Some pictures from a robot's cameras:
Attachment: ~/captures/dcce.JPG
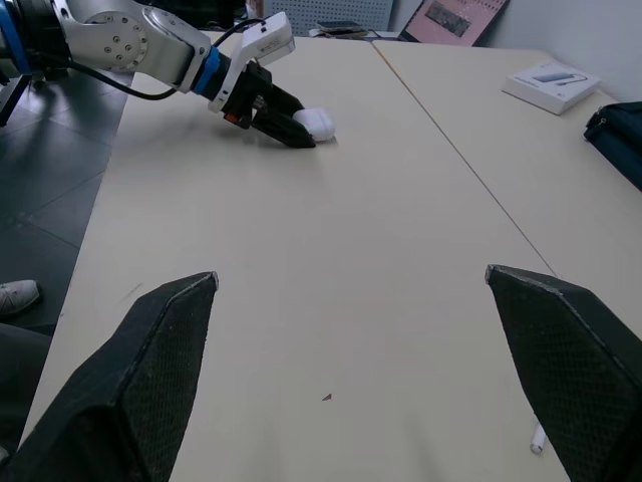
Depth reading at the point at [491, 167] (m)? 0.480 m.
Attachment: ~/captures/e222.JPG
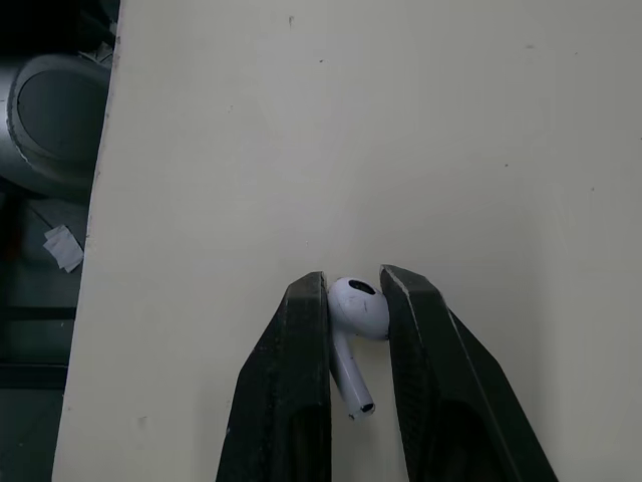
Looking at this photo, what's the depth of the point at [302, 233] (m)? Its depth is about 0.111 m.
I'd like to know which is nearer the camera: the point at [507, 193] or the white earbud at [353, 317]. The white earbud at [353, 317], it seems.
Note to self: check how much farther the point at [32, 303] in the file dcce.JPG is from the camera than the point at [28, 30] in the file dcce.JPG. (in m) That's about 0.779 m.
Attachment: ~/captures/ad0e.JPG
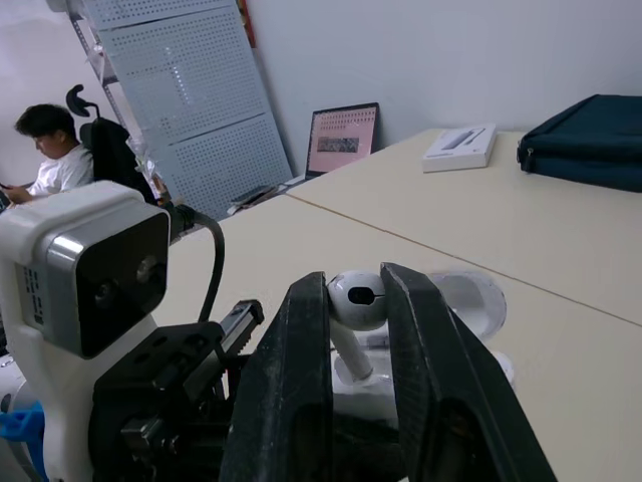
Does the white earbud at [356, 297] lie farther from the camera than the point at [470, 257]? no
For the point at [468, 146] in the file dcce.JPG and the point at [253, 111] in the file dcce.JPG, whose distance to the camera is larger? the point at [468, 146] in the file dcce.JPG
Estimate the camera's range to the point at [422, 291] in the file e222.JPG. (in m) Close to 0.079 m.
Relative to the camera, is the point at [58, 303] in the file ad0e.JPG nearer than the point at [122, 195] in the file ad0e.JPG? yes
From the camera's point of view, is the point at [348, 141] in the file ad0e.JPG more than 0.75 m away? yes
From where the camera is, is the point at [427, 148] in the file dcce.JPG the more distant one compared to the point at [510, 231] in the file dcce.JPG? yes
